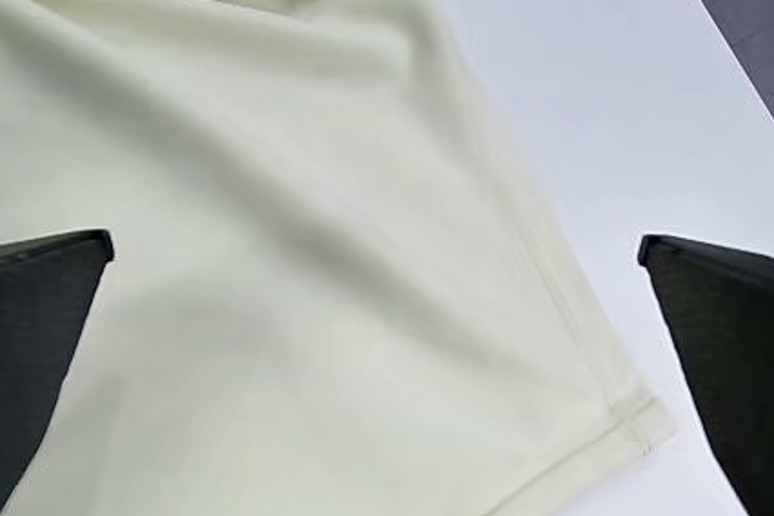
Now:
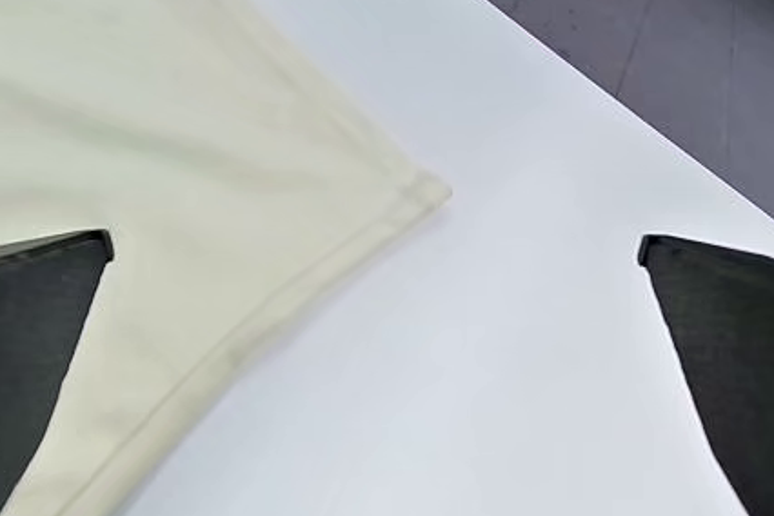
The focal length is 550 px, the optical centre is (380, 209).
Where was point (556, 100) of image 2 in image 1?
out of view
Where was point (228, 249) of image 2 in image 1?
[445, 304]
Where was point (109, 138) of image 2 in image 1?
[364, 127]
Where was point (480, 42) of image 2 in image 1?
[742, 140]
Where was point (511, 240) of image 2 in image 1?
hidden
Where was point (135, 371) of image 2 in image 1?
[323, 422]
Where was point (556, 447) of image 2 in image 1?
out of view
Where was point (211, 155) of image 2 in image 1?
[454, 182]
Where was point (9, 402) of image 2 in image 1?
on the gripper
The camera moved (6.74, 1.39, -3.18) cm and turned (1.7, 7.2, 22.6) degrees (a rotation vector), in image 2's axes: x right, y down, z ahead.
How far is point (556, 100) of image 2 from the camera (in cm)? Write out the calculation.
Same point in image 1: out of view, so can't triangulate
Depth ≈ 35.9 cm
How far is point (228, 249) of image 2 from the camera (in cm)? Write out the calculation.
Same point in image 1: (445, 304)
Lens distortion: small
With the camera's turn undone = (445, 304) rotated by (-1.7, -7.2, -22.6) degrees = (412, 301)
Parallax in x = 412 − 228 = 184 px
Pixels from centre = 412 − 380 = 32 px
Depth = (focal length × move right − pixels from centre × move ahead) / parallax = (550 × 6.74 − 32 × (-3.18)) / 184 = (3707 − (-101.76)) / 184 = 3808.76 / 184 = 20.7 cm
